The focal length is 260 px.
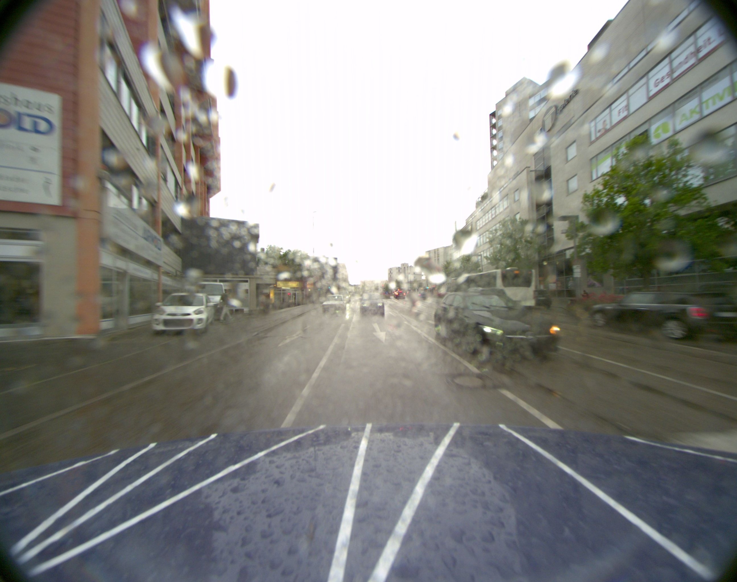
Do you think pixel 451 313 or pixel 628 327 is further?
pixel 628 327

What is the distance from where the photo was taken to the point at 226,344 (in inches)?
338

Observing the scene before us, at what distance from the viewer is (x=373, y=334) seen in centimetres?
947

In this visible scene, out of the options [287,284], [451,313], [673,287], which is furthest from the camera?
[287,284]

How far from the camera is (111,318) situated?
8.50 m

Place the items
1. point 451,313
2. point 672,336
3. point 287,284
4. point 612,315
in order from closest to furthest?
point 451,313
point 672,336
point 612,315
point 287,284

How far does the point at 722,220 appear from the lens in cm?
1640

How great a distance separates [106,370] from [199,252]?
1752 centimetres

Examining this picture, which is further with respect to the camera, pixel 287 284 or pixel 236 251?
pixel 287 284

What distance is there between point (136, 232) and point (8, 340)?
5131 millimetres

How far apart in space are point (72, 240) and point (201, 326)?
405 centimetres

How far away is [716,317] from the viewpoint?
258 inches

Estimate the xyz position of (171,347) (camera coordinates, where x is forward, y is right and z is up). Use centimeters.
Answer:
(792, -606, -165)

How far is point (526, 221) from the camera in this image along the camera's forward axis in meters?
32.6

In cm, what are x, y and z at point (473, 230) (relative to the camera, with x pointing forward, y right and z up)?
(5824, 2341, 1421)

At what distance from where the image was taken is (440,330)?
845 cm

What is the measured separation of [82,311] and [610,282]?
35.8 metres

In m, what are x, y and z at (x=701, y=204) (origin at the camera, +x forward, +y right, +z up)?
(13.83, 17.71, 4.79)

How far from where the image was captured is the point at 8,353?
238 inches

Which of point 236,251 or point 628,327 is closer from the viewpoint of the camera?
point 628,327

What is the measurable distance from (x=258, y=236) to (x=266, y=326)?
1311cm

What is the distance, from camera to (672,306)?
7.52 metres

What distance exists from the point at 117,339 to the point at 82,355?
2232mm
